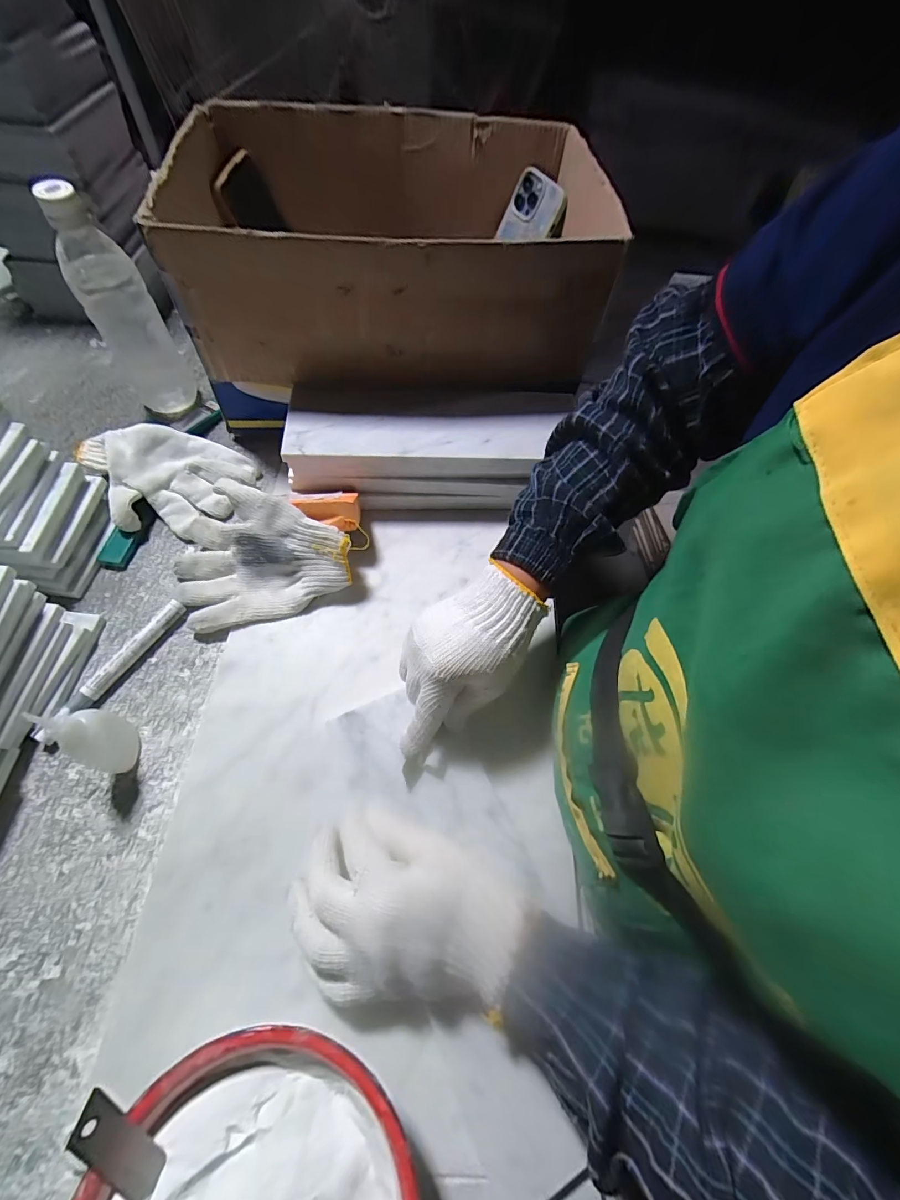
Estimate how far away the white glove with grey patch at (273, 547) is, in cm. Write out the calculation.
Edges: (174, 567), (349, 567)
Physical size ≈ 16.2 cm
Apparent size = 349 - 174 = 175 px
Focal length ≈ 440 px
Depth = focal length * physical size / apparent size = 440 * 16.2 / 175 = 40.7 cm
